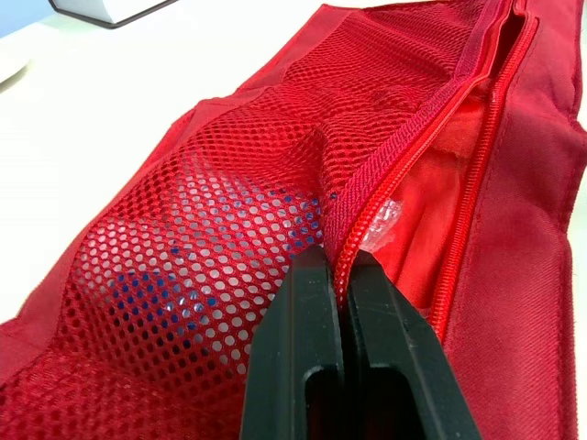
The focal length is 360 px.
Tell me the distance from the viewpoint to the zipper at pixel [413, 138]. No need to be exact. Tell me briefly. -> About 99 mm.
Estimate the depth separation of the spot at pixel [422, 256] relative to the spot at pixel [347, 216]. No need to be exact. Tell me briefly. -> By about 41 mm.
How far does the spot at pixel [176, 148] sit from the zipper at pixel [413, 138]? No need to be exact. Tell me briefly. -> About 95 mm apart.
